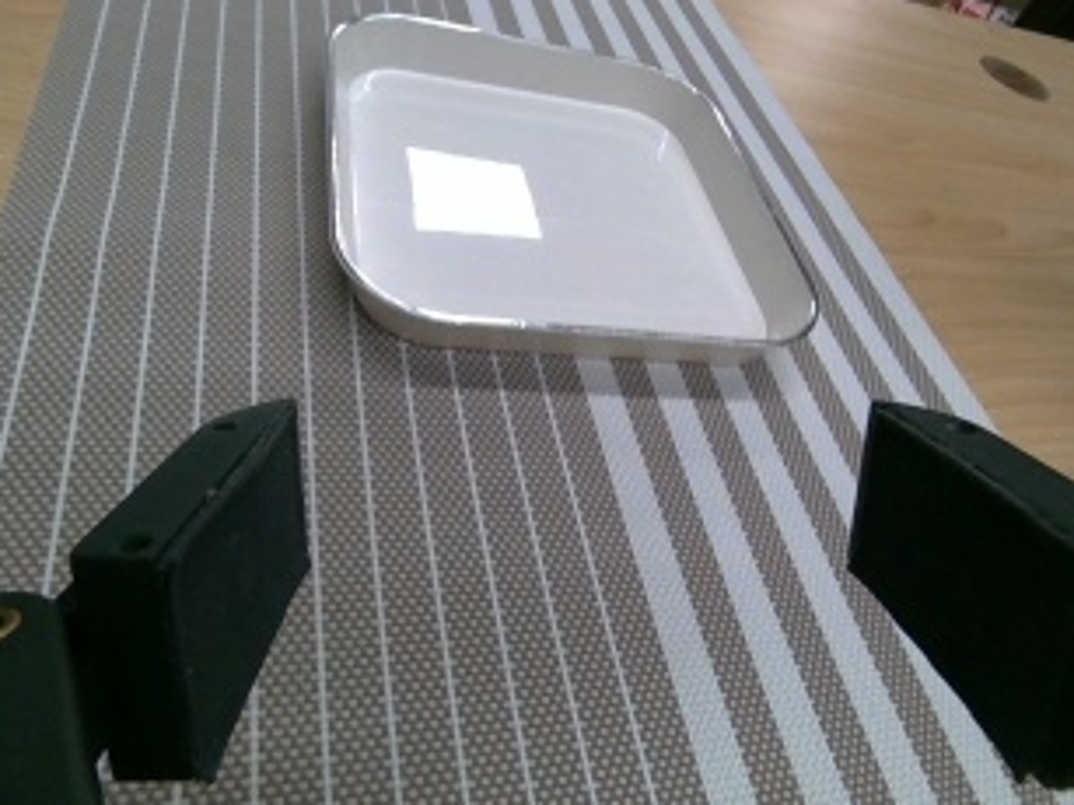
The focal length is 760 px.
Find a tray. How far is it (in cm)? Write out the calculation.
Location: (557, 225)
Edge pixels: (335, 174), (764, 204)
Span in the image = √((764 − 335)² + (204 − 174)²) = 430 px
Real span ≈ 14.9 cm
Depth = focal length × real span / span in the image = 760 × 14.9 / 430 = 26.3 cm
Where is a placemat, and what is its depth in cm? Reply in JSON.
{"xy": [589, 642], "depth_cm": 16.9}
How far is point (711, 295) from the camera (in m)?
0.255
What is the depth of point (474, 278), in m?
0.228
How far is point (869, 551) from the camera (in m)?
0.088
